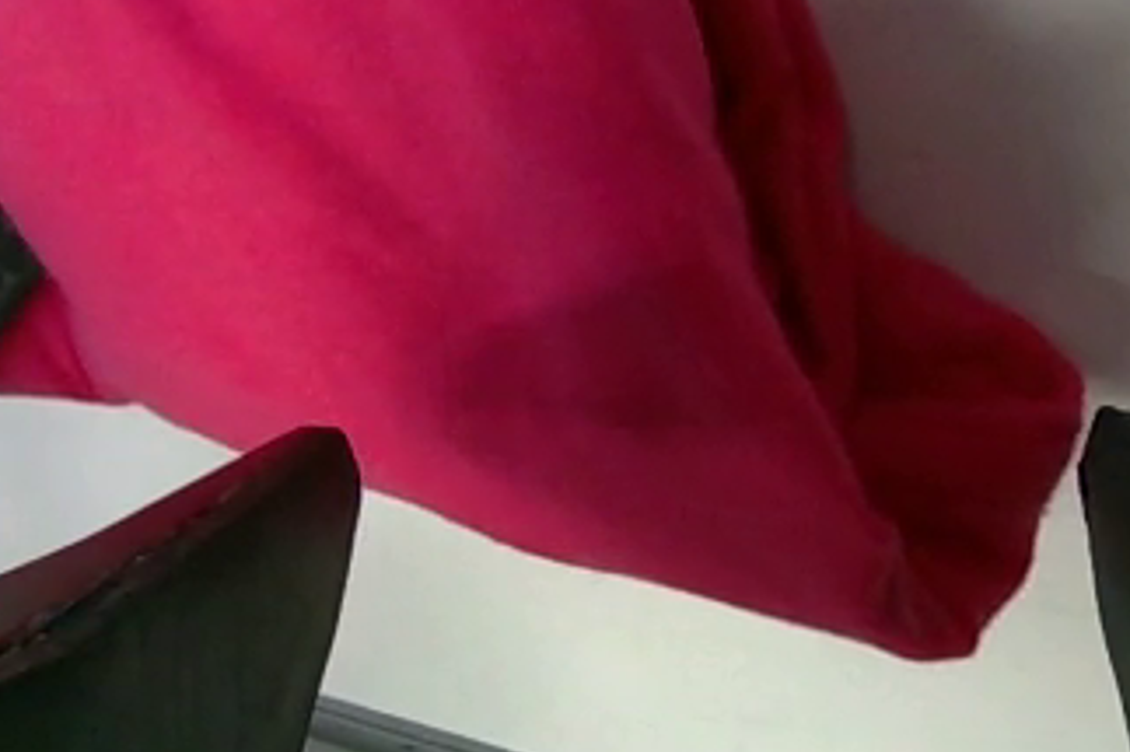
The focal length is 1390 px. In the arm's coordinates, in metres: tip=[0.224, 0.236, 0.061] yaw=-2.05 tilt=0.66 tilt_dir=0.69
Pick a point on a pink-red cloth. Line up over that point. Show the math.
Pink-red cloth: at (383, 64)
Where the gripper would land: (717, 454)
Gap right in the picture ≈ -0.033 m
Gap up in the picture ≈ 0.042 m
Picture right, in the arm's axes = (cos(yaw), sin(yaw)) = (cos(-2.05), sin(-2.05)) = (-0.461, -0.887)
Picture up, in the arm's axes = (-sin(yaw), cos(yaw)) = (0.887, -0.461)
Move = gap right · picture right + gap up · picture up = -0.033 · (-0.461, -0.887) + 0.042 · (0.887, -0.461) = (0.052, 0.010) m
Target = tip + move = (0.224, 0.236) + (0.052, 0.010) = (0.276, 0.246) m
Distance to move = √(0.052² + 0.010²) = 0.053 m
Lined up to begin with (within 0.02 m)? 0.053 ≥ 0.02, so no
